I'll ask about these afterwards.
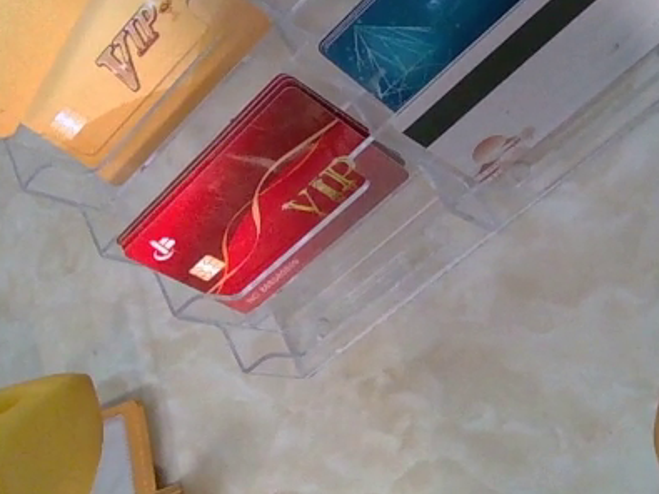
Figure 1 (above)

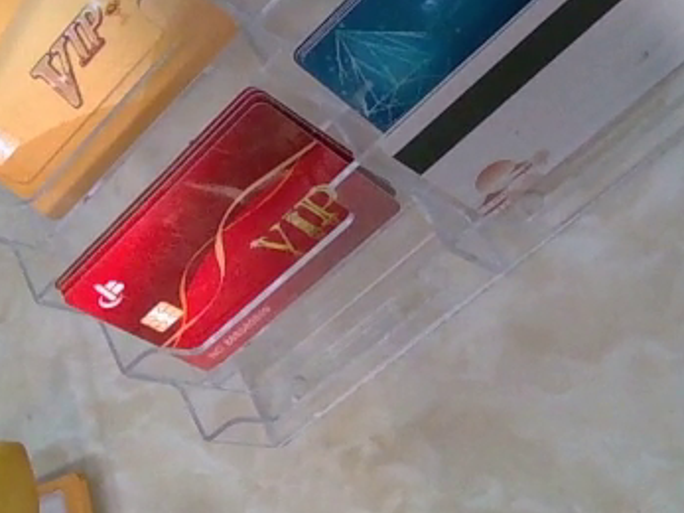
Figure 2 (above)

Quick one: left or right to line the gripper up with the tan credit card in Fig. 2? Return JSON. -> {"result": "left"}
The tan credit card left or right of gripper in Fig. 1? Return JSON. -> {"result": "left"}
